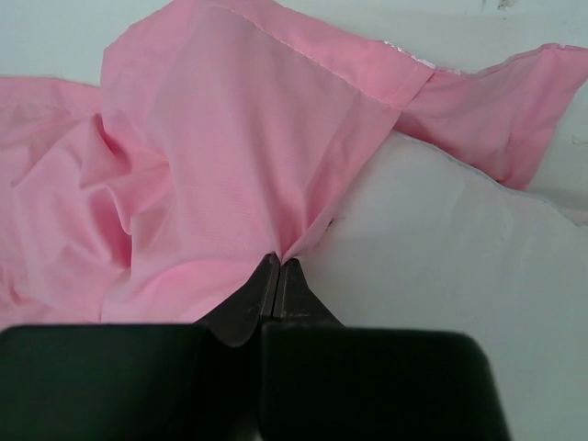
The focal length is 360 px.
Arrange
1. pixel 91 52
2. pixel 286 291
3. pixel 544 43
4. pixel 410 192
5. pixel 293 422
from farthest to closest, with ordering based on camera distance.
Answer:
pixel 91 52, pixel 544 43, pixel 410 192, pixel 286 291, pixel 293 422

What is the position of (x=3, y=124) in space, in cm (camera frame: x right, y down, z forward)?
(-28.3, -9.7, 34.7)

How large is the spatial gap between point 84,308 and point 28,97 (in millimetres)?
222

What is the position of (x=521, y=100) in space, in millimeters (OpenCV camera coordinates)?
(153, -83, 240)

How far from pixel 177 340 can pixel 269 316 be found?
0.176ft

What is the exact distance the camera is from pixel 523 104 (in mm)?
241

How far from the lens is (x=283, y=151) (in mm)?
195

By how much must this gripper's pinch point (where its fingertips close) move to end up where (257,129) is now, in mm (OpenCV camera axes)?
(-14, -69, 49)

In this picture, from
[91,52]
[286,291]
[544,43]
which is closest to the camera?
[286,291]

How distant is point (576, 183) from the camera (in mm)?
278

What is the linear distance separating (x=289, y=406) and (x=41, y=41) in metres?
0.464

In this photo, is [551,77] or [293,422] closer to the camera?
[293,422]

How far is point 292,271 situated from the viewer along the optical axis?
0.402 ft

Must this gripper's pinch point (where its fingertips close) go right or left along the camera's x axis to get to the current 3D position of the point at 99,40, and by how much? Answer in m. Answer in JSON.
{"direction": "left", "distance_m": 0.183}

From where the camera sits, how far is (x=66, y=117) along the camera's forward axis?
337 mm

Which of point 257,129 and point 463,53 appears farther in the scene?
point 463,53

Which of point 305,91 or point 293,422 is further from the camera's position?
point 305,91

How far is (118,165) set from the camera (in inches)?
11.21

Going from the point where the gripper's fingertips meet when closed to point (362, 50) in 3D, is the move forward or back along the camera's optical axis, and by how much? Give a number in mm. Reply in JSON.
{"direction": "forward", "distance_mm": 82}

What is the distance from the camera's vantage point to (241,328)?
0.076 m

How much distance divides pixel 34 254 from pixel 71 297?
0.167 feet

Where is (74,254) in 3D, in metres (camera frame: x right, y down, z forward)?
(-0.178, 0.025, 0.291)

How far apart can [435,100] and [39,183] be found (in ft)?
1.050

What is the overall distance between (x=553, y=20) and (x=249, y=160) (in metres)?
0.247

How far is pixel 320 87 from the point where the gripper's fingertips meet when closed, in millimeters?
124

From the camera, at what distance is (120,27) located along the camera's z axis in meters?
0.338

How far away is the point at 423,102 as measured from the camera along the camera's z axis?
23.2 cm
